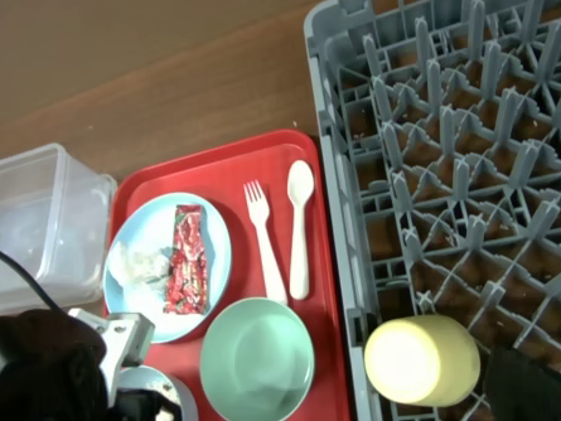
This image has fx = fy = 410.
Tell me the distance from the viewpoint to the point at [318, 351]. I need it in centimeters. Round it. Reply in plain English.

41 cm.

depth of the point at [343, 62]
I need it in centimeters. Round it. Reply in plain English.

I'd estimate 50 cm.

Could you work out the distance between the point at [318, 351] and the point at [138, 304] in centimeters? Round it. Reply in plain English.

My estimate is 24 cm.

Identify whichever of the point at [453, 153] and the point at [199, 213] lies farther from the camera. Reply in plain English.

The point at [199, 213], it's more distant.

